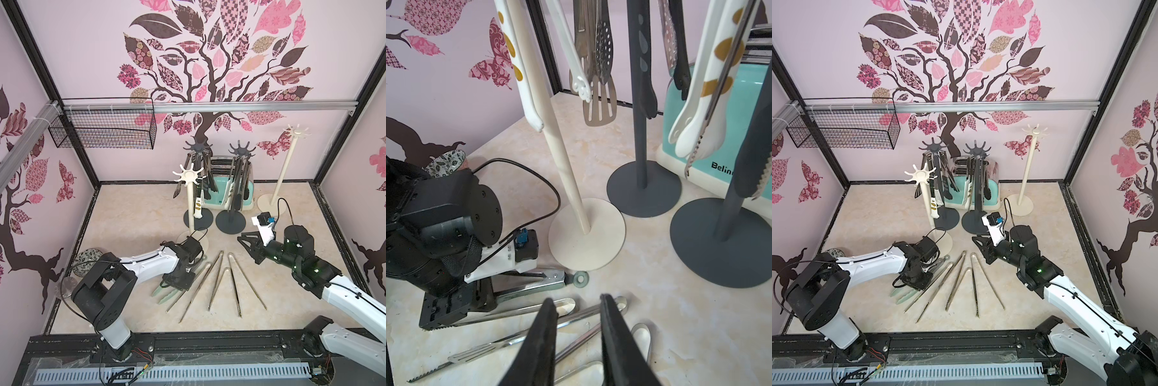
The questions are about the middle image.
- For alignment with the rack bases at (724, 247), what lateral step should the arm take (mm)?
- Just about 211 mm right.
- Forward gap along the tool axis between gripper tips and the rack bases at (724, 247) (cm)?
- I'd say 18.3 cm.
